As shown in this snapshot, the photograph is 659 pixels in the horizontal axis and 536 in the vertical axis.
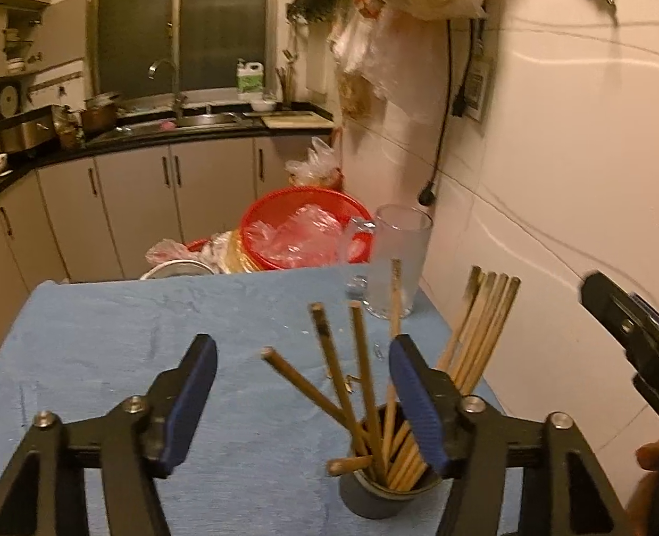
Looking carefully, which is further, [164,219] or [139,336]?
[164,219]

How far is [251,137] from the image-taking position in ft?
3.982

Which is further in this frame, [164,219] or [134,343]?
[164,219]

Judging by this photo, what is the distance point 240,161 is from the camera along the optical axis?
49.56 inches

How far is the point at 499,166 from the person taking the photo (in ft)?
1.475

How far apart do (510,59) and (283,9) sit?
5.010 feet

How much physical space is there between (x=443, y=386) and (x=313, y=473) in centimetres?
24.6

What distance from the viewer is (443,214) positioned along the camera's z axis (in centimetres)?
62.2

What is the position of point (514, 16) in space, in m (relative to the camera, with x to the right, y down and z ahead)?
(0.287, -0.362, 0.313)

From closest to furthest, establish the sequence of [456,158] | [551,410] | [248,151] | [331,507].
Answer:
1. [331,507]
2. [551,410]
3. [456,158]
4. [248,151]

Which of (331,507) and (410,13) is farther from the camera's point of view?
(410,13)

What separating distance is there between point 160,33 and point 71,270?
4.576 ft

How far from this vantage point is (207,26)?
1.340m

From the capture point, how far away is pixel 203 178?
1.257 metres

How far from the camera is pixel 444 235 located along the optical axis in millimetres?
628

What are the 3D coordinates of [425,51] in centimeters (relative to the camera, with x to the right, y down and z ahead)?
(18.4, -38.8, 48.0)

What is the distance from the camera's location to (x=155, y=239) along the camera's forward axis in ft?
4.407

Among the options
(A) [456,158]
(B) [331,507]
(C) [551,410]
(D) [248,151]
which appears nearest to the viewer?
(B) [331,507]

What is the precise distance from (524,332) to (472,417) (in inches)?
17.22

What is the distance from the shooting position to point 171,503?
0.215 metres

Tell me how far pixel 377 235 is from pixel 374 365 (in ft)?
0.545

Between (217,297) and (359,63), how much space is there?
2.263ft

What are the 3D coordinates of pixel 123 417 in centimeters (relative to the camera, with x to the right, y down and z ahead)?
(-5.2, 3.9, 6.5)
